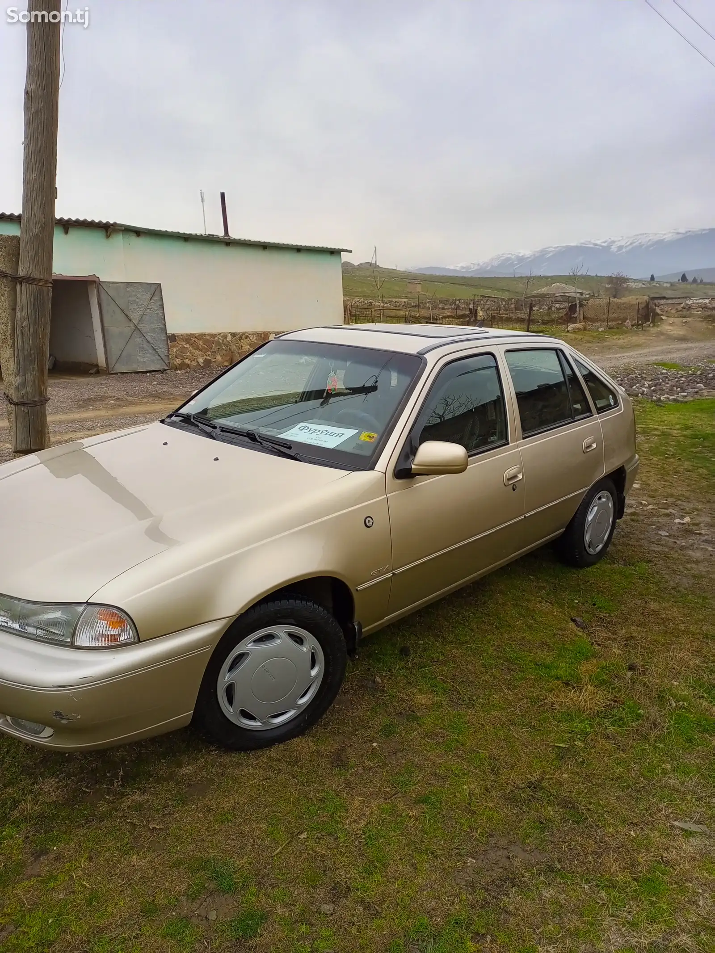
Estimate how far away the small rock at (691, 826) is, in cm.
228.5
